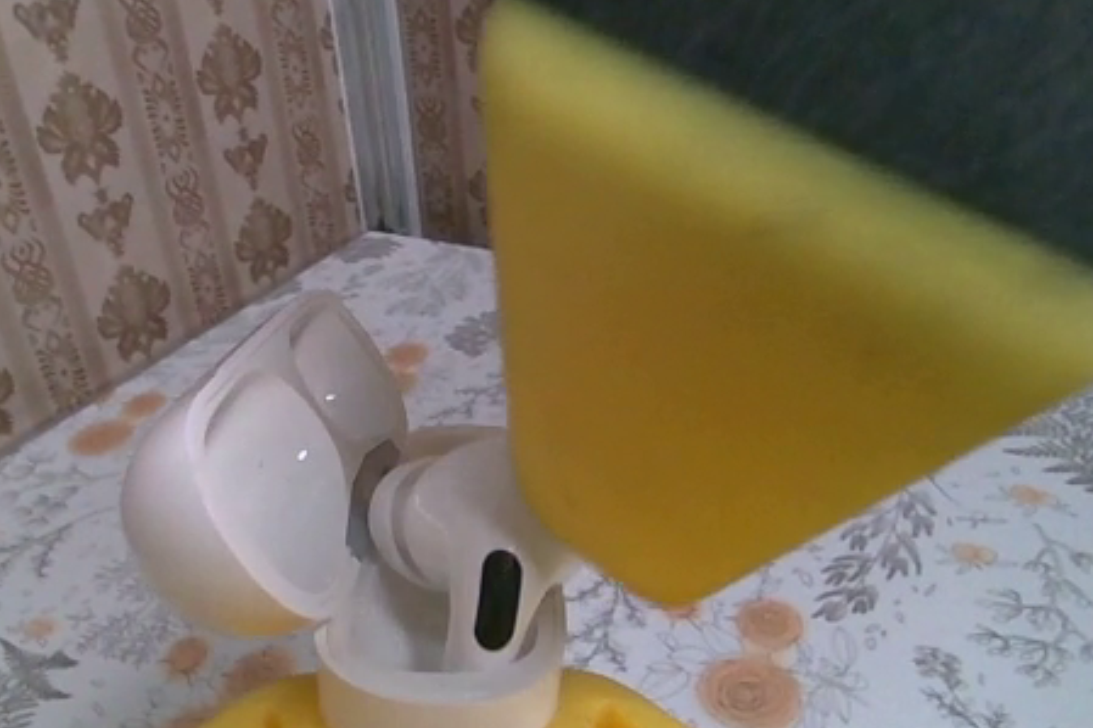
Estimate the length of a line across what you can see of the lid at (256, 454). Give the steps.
Physical size ≈ 2.2 cm
Edges: (196, 385), (358, 573)
Size in pixels = √((358 − 196)² + (573 − 385)²) = 248 px
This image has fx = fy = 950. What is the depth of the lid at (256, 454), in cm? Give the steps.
Depth = focal length × physical size ÷ size in pixels = 950 × 2.2 ÷ 248 = 8.4 cm
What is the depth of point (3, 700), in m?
0.41
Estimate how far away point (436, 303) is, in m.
0.71
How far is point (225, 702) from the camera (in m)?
0.40
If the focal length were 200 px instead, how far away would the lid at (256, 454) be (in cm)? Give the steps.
Depth = focal length × physical size ÷ size in pixels = 200 × 2.2 ÷ 248 = 1.8 cm
